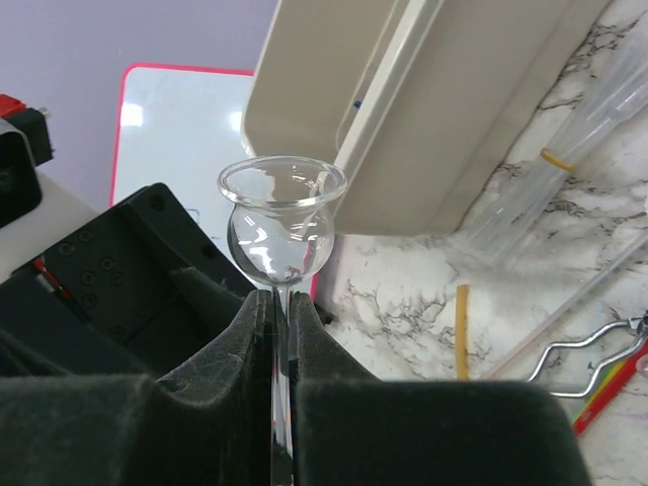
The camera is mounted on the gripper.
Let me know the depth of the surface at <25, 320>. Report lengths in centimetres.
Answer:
About 15 cm.
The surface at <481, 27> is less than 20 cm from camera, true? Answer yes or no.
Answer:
no
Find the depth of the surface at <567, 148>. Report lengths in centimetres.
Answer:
I'd say 27 cm.
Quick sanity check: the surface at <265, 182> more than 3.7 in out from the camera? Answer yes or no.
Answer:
yes
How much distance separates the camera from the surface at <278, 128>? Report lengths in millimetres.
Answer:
Looks like 440 mm.
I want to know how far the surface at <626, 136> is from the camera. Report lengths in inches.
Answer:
Maybe 11 in.
